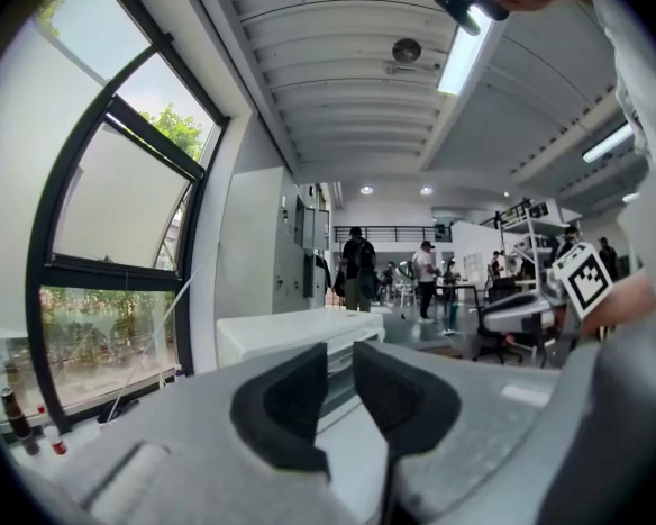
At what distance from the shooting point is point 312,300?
173.4cm

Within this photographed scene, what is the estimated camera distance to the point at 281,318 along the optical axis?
17.93 inches

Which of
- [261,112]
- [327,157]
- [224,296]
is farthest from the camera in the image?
[327,157]

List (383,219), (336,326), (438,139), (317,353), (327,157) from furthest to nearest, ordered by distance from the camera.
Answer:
(383,219) → (327,157) → (438,139) → (336,326) → (317,353)

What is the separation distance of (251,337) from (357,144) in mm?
2362

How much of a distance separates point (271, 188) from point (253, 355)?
100.8 cm

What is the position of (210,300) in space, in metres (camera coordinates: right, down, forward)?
(-0.747, 0.244, 0.957)

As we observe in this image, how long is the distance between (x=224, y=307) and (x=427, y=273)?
3066mm

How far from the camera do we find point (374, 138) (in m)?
1.779

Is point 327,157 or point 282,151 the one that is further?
point 327,157

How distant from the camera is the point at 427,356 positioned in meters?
0.068

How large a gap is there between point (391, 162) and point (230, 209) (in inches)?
82.40

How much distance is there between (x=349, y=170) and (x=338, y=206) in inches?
137.14

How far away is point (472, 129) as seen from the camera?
1297 millimetres

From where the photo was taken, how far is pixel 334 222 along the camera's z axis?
220.41 inches

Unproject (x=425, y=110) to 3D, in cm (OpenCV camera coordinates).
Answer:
(99.8, -159.5, 125.2)

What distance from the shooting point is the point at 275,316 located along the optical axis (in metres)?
0.479

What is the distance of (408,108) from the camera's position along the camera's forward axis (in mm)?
1273

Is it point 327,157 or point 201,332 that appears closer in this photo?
point 201,332

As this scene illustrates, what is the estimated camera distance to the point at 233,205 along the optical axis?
1025 mm

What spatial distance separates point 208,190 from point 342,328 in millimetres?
1353

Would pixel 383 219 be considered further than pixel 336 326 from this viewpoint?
Yes

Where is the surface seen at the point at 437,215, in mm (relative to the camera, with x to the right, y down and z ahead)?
(3811, -1652, 5167)
